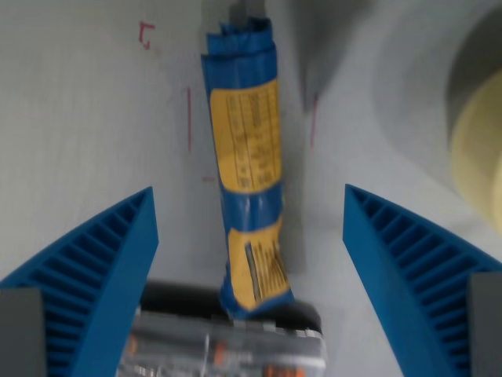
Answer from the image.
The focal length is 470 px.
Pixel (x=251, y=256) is 3.2 cm above the table.
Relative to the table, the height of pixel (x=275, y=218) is 2.9 cm.
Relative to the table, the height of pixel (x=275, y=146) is 3.0 cm.
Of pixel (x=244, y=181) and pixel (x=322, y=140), pixel (x=244, y=181) is higher.
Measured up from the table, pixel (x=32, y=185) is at 0.0 cm.
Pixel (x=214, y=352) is 1.8 cm above the table.
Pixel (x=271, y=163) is 3.1 cm above the table.
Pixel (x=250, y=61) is 3.4 cm above the table.
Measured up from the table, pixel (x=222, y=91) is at 3.2 cm.
